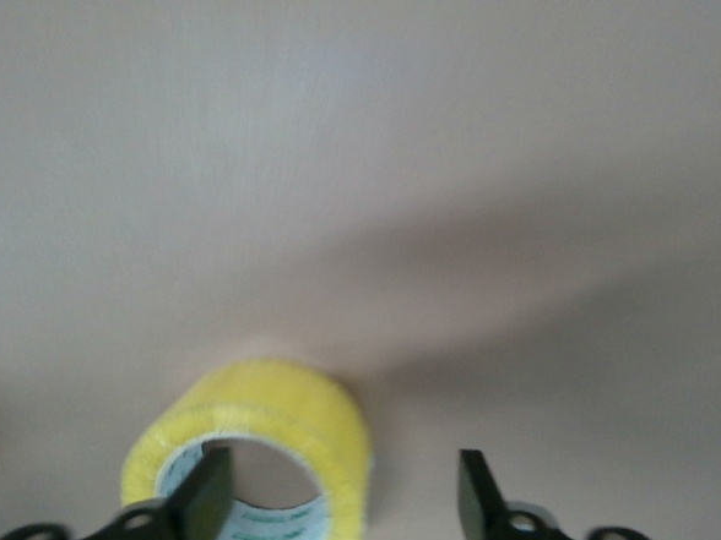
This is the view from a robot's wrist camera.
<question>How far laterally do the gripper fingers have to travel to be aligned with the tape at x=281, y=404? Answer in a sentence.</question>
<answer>Lining my fingers up with the tape at x=281, y=404 takes a sideways move of 3.0 cm to the left.</answer>
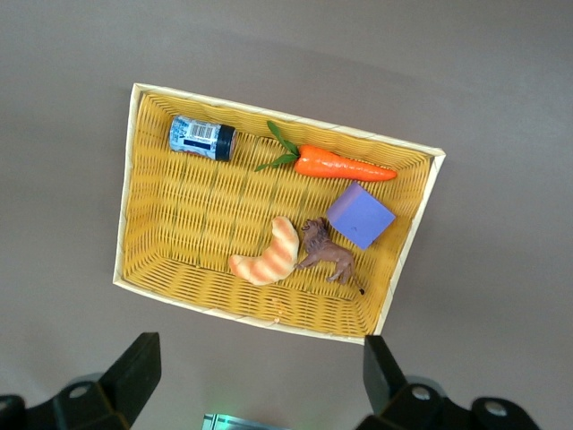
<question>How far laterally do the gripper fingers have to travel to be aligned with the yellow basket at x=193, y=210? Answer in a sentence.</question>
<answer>Lining my fingers up with the yellow basket at x=193, y=210 takes a sideways move of 12.7 cm to the left.</answer>
